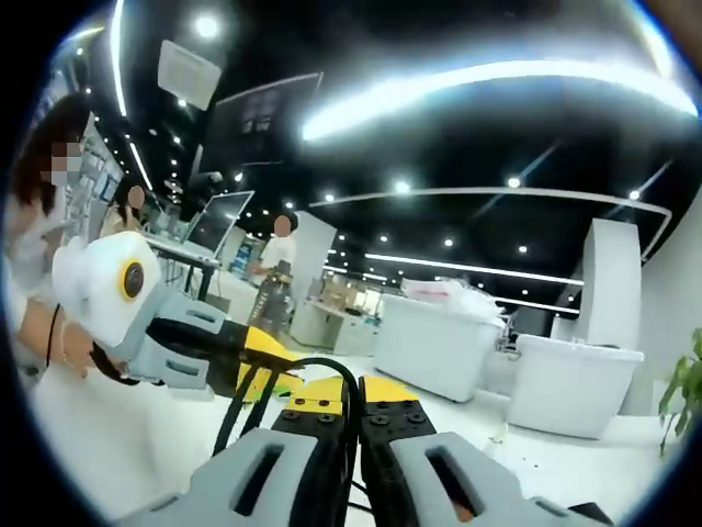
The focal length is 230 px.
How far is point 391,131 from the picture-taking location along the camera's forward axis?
8.202ft

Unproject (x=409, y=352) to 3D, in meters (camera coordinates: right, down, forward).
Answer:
(0.156, 0.289, 0.710)

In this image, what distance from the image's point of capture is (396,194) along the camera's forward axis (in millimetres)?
3463

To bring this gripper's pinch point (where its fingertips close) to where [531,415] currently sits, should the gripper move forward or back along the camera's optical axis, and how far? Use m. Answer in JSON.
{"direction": "forward", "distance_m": 0.247}

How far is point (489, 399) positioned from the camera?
2.113ft

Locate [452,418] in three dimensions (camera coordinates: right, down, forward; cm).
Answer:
(22.0, 37.4, 44.0)

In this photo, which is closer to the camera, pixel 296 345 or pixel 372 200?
pixel 296 345

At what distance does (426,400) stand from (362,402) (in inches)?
23.93

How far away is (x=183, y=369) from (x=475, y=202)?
3.698 metres

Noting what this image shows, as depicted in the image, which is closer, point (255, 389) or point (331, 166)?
point (255, 389)

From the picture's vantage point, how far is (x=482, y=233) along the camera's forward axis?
148.68 inches

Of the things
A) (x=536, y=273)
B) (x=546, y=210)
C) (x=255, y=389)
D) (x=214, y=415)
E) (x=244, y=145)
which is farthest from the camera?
(x=536, y=273)

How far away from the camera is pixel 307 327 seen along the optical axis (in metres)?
3.774

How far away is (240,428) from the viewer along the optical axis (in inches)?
8.32

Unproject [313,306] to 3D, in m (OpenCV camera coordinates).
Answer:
(-0.827, 0.720, 3.842)

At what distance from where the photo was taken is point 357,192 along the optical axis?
4.059m

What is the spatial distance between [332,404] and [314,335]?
156.32 inches

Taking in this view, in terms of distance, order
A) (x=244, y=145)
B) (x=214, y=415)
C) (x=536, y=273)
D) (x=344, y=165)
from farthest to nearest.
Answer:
(x=536, y=273)
(x=344, y=165)
(x=244, y=145)
(x=214, y=415)

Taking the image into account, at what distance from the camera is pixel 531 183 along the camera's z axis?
218.9 cm

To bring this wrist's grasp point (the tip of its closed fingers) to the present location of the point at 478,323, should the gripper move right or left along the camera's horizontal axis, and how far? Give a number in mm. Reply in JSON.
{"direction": "right", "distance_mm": 321}

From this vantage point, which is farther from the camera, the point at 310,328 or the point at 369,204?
the point at 369,204

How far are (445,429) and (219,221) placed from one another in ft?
2.871

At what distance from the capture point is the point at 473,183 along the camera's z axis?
9.005 ft

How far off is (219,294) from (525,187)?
346.0cm

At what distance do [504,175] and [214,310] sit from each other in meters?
3.099

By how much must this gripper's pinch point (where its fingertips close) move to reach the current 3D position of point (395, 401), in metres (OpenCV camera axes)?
(0.002, -0.002, -0.049)

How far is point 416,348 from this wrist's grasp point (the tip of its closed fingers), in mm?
631
